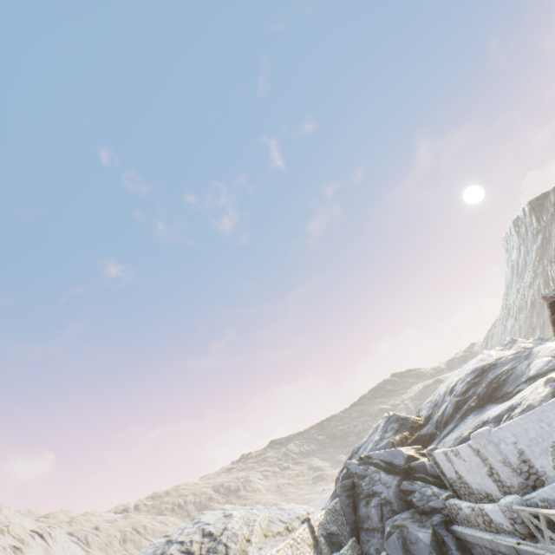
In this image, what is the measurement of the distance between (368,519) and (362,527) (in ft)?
3.82

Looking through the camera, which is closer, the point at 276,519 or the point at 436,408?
the point at 276,519

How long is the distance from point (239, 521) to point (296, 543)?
30.0ft

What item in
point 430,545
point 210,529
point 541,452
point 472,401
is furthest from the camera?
point 472,401

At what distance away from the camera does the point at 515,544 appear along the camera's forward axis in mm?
9953

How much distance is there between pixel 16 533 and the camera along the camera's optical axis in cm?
5516

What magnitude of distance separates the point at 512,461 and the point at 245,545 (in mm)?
17947

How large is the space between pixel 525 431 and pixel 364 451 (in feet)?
58.4

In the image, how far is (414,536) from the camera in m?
14.8

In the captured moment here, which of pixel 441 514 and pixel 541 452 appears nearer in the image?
pixel 541 452

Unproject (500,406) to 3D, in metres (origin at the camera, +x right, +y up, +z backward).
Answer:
(15.88, -9.16, -19.73)

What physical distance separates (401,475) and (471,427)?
19.5 feet

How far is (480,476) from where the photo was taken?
12.6 m

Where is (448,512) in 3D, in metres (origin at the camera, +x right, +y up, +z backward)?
(9.17, -12.60, -14.85)

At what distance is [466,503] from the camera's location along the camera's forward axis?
1320cm

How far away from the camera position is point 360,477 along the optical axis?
1977 cm

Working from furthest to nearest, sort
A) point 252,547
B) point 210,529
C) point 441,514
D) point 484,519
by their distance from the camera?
point 210,529
point 252,547
point 441,514
point 484,519

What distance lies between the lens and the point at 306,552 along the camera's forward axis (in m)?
15.4

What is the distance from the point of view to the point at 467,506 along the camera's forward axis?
12859 mm

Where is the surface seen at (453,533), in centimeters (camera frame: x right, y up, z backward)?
(918, -1332, -1443)

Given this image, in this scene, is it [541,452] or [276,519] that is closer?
[541,452]

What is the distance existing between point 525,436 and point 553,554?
3855mm

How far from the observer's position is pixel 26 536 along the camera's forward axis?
55438mm
